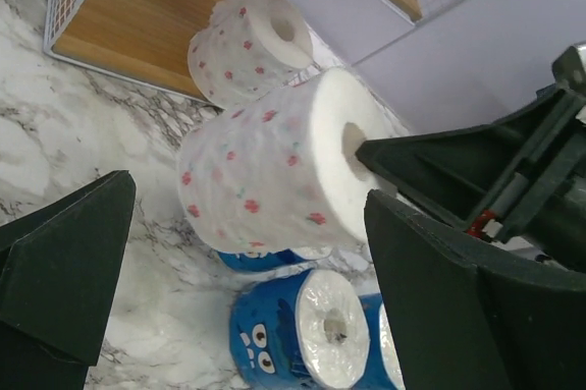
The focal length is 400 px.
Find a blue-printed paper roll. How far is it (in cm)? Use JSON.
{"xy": [299, 329], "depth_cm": 35.5}
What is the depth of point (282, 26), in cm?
46.9
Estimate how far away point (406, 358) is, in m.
0.106
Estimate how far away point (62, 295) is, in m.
0.097
